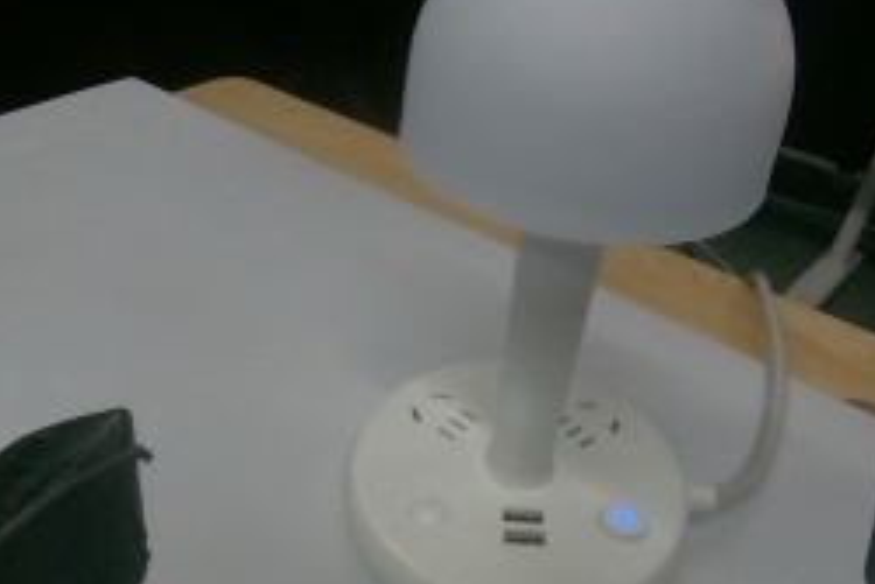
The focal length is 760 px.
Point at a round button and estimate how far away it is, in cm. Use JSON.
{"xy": [624, 522], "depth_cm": 24.6}
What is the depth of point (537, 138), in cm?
15.2
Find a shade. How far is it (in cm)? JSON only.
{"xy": [600, 89], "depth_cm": 14.6}
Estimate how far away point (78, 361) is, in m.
0.335
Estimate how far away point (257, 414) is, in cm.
31.8
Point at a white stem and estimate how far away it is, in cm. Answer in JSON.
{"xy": [558, 267], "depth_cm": 20.2}
